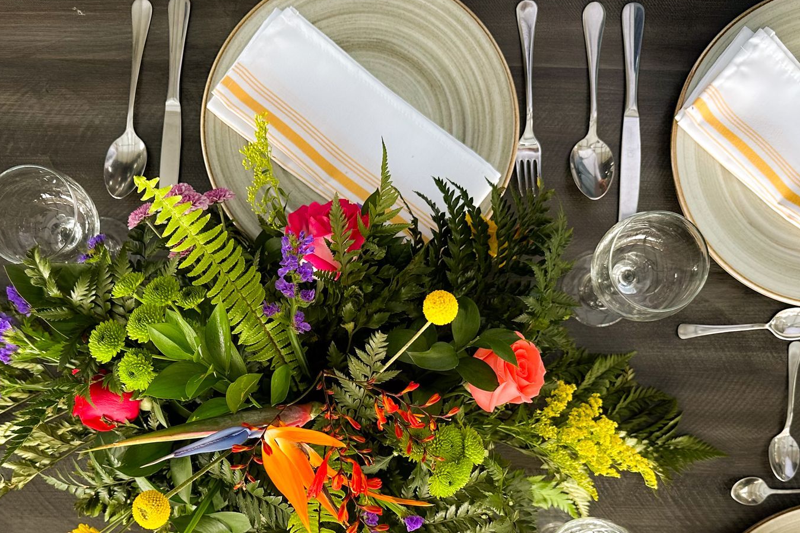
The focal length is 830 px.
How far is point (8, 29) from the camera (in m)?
0.819
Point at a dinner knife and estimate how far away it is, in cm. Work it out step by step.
Pixel: (630, 111)
Endpoints: (628, 216), (632, 2)
Size in pixels = √((632 - 628)² + (216 - 2)²) = 214 px
Real size ≈ 20.4 cm
Depth = focal length × real size / size in pixels = 830 × 20.4 / 214 = 79.1 cm
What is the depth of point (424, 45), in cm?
77.0
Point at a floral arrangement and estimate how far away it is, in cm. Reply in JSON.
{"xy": [301, 406], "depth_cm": 56.5}
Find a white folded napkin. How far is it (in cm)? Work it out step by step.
Pixel: (341, 120)
Endpoints: (234, 63), (482, 199)
Size in pixels = √((482 - 234)² + (199 - 63)²) = 283 px
Real size ≈ 25.8 cm
Depth = focal length × real size / size in pixels = 830 × 25.8 / 283 = 75.7 cm
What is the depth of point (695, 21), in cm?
79.9
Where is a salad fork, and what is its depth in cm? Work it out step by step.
Pixel: (527, 139)
Endpoints: (527, 0), (527, 189)
Size in pixels = 189 - 0 = 189 px
Real size ≈ 18.0 cm
Depth = focal length × real size / size in pixels = 830 × 18.0 / 189 = 79.0 cm
